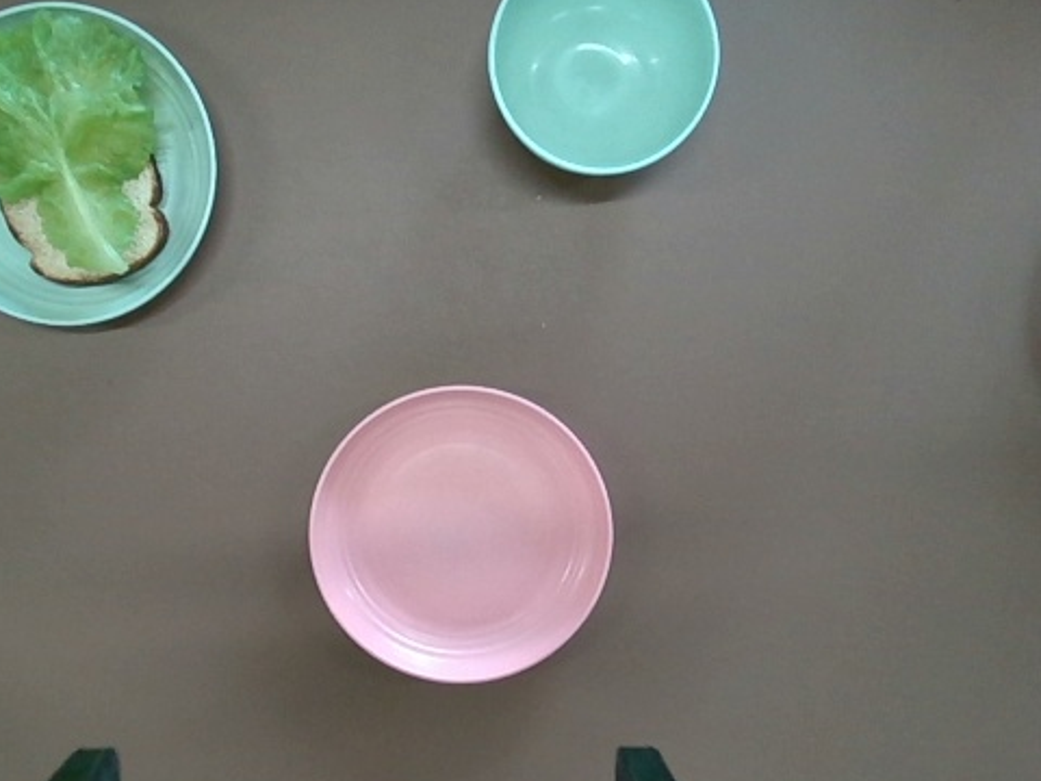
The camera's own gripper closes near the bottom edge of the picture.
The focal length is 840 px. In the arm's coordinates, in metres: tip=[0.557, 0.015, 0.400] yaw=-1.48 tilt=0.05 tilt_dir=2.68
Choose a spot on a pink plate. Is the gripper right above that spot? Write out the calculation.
Pink plate: at (463, 526)
Where the gripper would land: (425, 462)
Error right in the picture ≈ 0.025 m
Error up in the picture ≈ -0.044 m
Picture right, in the arm's axes = (cos(yaw), sin(yaw)) = (cos(-1.48), sin(-1.48)) = (0.091, -0.996)
Picture up, in the arm's axes = (-sin(yaw), cos(yaw)) = (0.996, 0.091)
Move = error right * picture right + error up * picture up = 0.025 * (0.091, -0.996) + (-0.044) * (0.996, 0.091) = (-0.042, -0.029) m
New position = tip + move = (0.557, 0.015) + (-0.042, -0.029) = (0.515, -0.014) m
Distance to move = sqrt((-0.042)^2 + (-0.029)^2) = 0.051 m
Lined up (within 0.02 m)? 0.051 >= 0.02, so no
